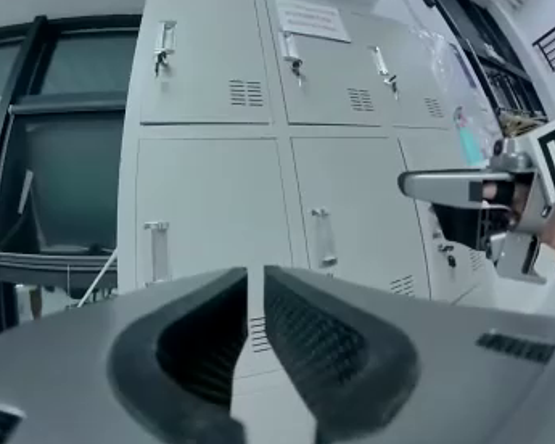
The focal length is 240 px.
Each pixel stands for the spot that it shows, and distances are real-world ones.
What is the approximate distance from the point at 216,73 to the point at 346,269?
0.476m

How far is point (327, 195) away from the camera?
0.478m

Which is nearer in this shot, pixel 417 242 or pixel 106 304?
pixel 106 304

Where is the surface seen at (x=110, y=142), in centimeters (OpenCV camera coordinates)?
(-86.1, -36.7, 103.2)

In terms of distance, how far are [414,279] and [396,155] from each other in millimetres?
289

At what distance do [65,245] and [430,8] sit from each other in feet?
11.632

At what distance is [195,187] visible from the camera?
0.402 metres

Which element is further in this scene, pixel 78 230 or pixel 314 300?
pixel 78 230

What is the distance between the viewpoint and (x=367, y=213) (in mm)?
504

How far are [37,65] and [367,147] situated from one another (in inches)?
73.69

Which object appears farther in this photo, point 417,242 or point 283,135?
point 417,242

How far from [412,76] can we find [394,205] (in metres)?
0.447

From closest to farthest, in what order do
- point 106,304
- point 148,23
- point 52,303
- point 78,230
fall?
point 106,304
point 148,23
point 52,303
point 78,230

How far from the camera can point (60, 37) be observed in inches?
37.25

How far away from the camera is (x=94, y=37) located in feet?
3.373

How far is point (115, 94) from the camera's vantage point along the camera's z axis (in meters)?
0.955

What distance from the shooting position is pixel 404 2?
1482 millimetres

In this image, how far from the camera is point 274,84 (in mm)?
466

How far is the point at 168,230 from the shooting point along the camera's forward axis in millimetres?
383

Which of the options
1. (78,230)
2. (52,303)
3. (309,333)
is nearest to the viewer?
(309,333)

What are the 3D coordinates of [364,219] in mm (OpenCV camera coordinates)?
(179, 0, 500)

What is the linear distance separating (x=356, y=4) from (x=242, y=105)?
67.30 inches

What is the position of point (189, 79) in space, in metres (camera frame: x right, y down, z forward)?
(-0.178, -0.278, 0.406)
